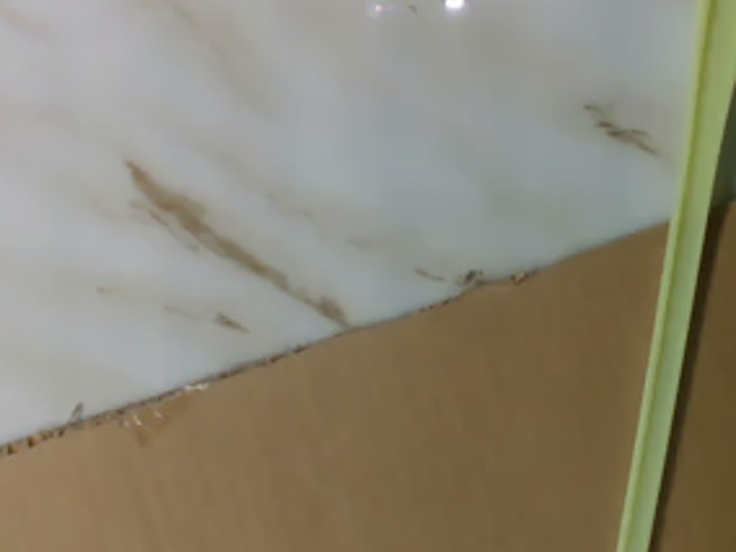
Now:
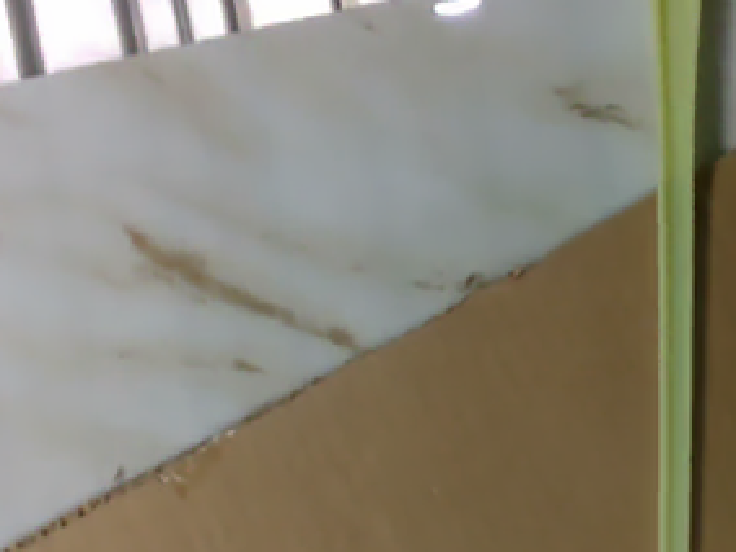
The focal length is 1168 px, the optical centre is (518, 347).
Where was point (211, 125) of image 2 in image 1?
[234, 74]
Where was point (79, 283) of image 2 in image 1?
[69, 209]
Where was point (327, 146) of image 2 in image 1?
[350, 117]
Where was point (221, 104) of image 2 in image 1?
[249, 55]
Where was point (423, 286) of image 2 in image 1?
[423, 274]
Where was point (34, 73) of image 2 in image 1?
out of view
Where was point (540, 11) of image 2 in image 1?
[584, 25]
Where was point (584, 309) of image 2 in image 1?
[579, 324]
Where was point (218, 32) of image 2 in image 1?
out of view
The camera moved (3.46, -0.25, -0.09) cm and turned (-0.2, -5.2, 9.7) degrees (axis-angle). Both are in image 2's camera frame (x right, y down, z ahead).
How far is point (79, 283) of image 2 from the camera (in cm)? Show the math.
In image 1: (69, 209)
Lens distortion: small
Without the rotation = (69, 209) rotated by (0.2, 5.2, -9.7) degrees = (170, 276)
Shift in x = 170 − 79 = 91 px
Pixels from centre = 170 − 518 = -348 px
Depth = (focal length × move right − pixels from centre × move ahead) ÷ shift = (1168 × 3.46 − (-348) × (-0.09)) ÷ 91 = (4041.28 − 31.32) ÷ 91 = 4009.96 ÷ 91 = 44.1 cm
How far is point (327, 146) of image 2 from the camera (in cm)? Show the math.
In image 1: (350, 117)
Lens distortion: small
Without the rotation = (350, 117) rotated by (0.2, 5.2, -9.7) degrees = (420, 138)
Shift in x = 420 − 327 = 93 px
Pixels from centre = 420 − 518 = -98 px
Depth = (focal length × move right − pixels from centre × move ahead) ÷ shift = (1168 × 3.46 − (-98) × (-0.09)) ÷ 93 = (4041.28 − 8.82) ÷ 93 = 4032.46 ÷ 93 = 43.4 cm
